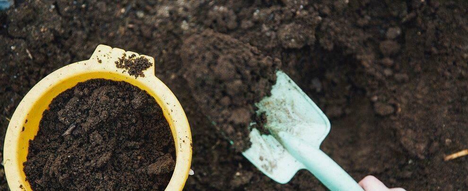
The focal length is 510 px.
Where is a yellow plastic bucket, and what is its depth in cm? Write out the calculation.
Position in the image: (70, 79)
Endpoints: (10, 120), (179, 103)
Size in the image = √((179 − 10)² + (120 − 103)²) = 170 px
Physical size ≈ 14.2 cm
Depth = focal length × physical size ÷ size in the image = 510 × 14.2 ÷ 170 = 42.6 cm
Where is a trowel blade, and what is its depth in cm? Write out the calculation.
Position in the image: (289, 122)
Endpoints: (270, 177), (299, 87)
Size in the image = √((299 − 270)² + (177 − 87)²) = 95 px
Physical size ≈ 9.5 cm
Depth = focal length × physical size ÷ size in the image = 510 × 9.5 ÷ 95 = 51.0 cm
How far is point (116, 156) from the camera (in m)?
0.433
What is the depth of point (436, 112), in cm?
52.1
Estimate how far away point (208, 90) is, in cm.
48.6
